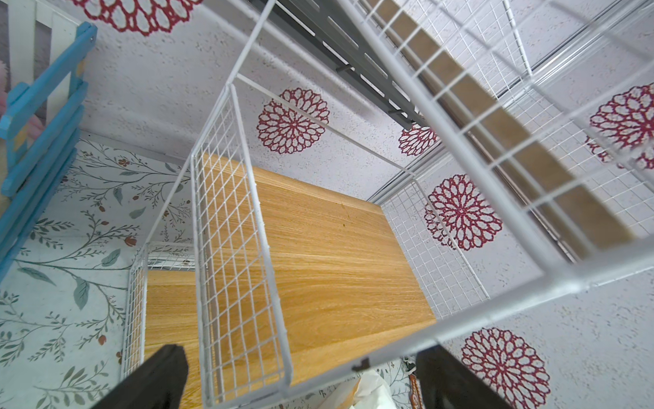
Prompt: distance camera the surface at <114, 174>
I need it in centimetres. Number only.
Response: 41.1

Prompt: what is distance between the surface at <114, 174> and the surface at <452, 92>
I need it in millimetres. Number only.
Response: 519

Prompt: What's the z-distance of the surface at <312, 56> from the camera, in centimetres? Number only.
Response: 48.2

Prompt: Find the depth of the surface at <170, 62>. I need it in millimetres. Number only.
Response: 408

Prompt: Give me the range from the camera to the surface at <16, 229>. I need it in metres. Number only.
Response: 0.249

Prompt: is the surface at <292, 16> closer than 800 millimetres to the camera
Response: yes

